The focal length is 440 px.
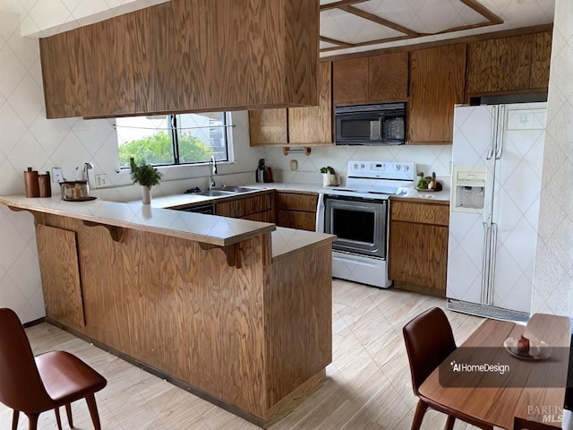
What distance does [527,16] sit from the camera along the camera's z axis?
10.3 ft

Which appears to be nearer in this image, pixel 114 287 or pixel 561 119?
pixel 561 119

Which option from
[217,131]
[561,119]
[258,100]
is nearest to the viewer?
[258,100]

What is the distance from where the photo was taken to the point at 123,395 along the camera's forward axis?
2.58 metres

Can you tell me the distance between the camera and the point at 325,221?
4.45m

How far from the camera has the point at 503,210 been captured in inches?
133

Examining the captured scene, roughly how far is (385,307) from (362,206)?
969mm

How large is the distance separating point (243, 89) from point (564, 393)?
1674 mm

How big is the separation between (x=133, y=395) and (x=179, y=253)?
90cm

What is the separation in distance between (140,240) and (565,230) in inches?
94.6

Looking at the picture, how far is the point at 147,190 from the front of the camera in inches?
131

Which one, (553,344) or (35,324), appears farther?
(35,324)

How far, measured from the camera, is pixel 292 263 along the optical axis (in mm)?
2320

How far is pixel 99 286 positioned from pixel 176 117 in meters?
2.14

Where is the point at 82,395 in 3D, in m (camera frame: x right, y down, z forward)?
(-0.86, 0.76, 1.86)

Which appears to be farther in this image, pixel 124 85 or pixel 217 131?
pixel 217 131

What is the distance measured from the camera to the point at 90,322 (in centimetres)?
316

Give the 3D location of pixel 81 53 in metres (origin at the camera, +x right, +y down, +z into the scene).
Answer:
(-1.34, -1.06, 2.90)

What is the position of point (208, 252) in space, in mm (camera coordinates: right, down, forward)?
(-410, 194, 2320)

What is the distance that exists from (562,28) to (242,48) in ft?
5.57

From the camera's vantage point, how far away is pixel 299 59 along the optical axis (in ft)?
6.50

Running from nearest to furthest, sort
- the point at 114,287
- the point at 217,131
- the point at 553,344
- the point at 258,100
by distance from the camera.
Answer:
the point at 553,344
the point at 258,100
the point at 114,287
the point at 217,131

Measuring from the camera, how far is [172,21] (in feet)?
7.55
